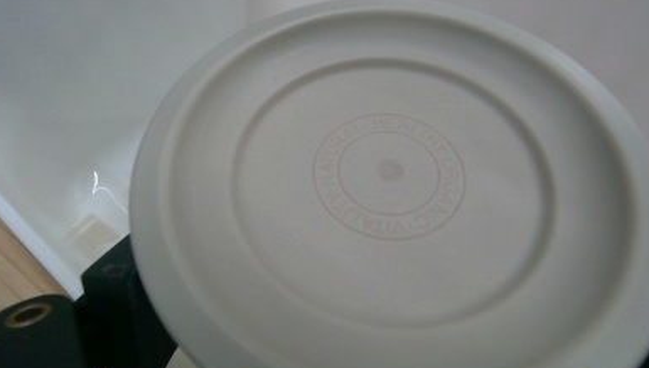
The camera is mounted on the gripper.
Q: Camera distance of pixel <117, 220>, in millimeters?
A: Maybe 153 mm.
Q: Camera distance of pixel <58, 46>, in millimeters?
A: Maybe 132 mm.
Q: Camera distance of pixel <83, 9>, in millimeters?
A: Maybe 133 mm.
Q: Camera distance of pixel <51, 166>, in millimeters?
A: Maybe 144 mm.
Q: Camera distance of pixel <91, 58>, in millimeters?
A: Maybe 142 mm.
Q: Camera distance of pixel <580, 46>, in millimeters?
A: Maybe 109 mm.
